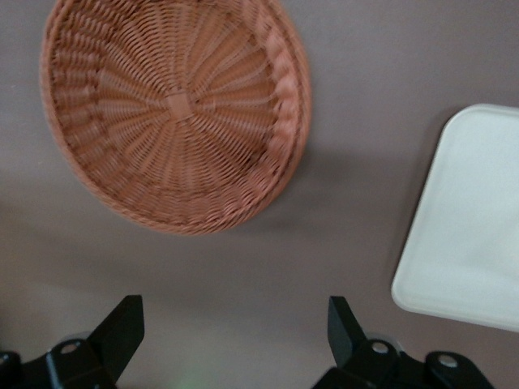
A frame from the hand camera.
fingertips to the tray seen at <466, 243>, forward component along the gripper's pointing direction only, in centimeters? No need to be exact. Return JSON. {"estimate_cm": 22}
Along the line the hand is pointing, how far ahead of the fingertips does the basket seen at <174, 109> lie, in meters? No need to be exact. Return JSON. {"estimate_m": 0.23}
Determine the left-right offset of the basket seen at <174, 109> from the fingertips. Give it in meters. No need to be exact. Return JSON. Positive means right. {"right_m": -0.09}
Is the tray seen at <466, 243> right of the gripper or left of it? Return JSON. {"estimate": "right"}
